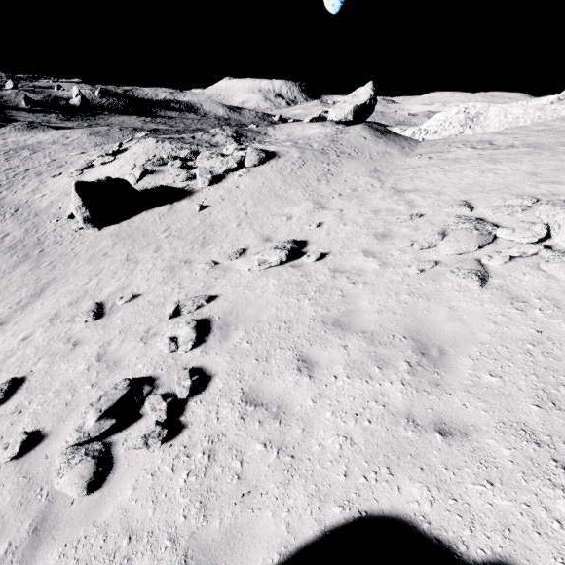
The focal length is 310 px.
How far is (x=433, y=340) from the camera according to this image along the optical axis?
16.9 feet

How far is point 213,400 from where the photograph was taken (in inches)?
213

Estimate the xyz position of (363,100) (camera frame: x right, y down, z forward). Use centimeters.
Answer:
(675, -1501, 2571)

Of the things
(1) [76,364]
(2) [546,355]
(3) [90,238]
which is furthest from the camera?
(3) [90,238]

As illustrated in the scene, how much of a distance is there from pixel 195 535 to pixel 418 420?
10.2ft

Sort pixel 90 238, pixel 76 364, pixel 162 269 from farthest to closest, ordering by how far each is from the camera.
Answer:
pixel 90 238 → pixel 162 269 → pixel 76 364

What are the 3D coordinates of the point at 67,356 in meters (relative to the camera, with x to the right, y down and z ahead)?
(-5.24, 1.80, 7.78)

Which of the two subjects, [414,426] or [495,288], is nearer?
[414,426]

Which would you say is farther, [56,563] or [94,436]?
[94,436]

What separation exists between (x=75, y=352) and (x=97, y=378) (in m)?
1.67

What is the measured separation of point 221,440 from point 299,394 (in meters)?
1.36

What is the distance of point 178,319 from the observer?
7.95 m

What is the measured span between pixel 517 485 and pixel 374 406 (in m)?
1.74

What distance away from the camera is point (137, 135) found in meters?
26.5

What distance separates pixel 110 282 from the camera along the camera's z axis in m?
10.9

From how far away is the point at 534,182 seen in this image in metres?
9.45

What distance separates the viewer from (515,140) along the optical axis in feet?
48.9

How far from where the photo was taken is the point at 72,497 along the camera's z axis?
179 inches

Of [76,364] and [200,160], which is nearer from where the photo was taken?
[76,364]

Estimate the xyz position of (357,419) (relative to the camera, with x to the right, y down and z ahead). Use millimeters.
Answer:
(1060, 1942, 4372)

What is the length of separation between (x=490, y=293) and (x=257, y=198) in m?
11.6

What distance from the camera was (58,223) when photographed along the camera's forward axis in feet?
58.7

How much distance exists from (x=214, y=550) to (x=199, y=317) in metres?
4.98
